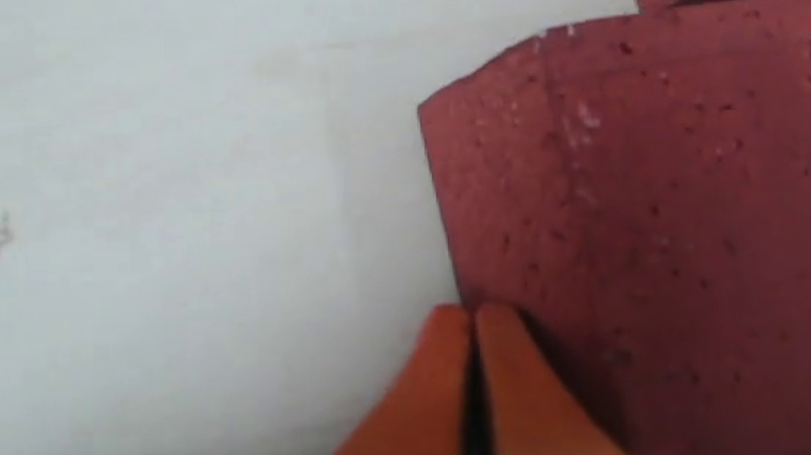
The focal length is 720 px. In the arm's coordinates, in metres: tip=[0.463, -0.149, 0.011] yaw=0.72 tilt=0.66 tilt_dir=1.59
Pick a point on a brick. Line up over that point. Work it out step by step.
Brick: pixel (694, 185)
Spot straight below the gripper: (476, 362)
Offset right in the image ≈ 0.020 m
Offset up in the image ≈ 0.027 m
Image right, in the arm's axes = (cos(yaw), sin(yaw)) = (cos(0.72), sin(0.72)) = (0.752, 0.659)
Image up, in the arm's axes = (-sin(yaw), cos(yaw)) = (-0.659, 0.752)
Move = offset right × image right + offset up × image up = 0.020 × (0.752, 0.659) + 0.027 × (-0.659, 0.752) = (-0.003, 0.033) m
Goal = tip + move = (0.463, -0.149) + (-0.003, 0.033) = (0.460, -0.116) m
Length of the move = √((-0.003)² + 0.033²) = 0.033 m
Lined up before moving (within 0.02 m)? 0.033 ≥ 0.02, so no
